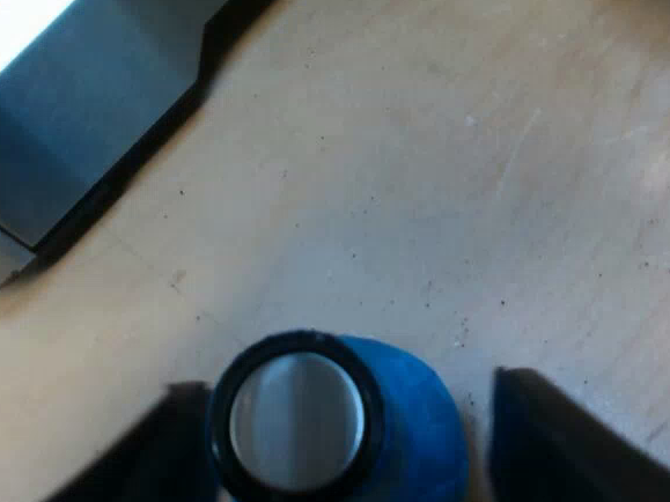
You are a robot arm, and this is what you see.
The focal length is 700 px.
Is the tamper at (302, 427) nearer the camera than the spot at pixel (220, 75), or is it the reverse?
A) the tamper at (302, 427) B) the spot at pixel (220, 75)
A
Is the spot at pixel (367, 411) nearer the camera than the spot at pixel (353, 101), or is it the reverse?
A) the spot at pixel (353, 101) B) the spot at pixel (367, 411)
B
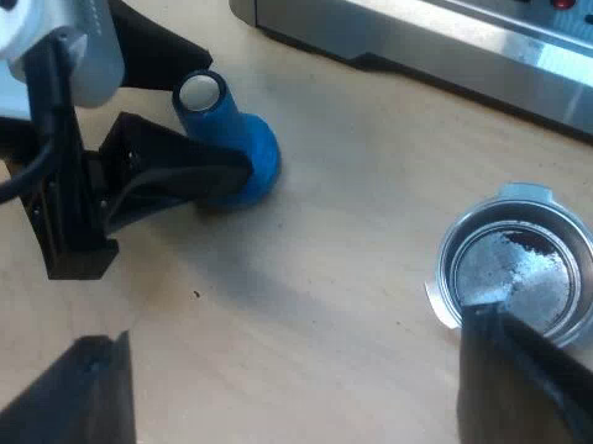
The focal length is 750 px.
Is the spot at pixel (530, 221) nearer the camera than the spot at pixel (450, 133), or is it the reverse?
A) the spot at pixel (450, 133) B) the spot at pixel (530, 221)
B
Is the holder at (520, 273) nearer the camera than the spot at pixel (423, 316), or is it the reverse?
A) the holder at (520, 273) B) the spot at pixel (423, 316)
A
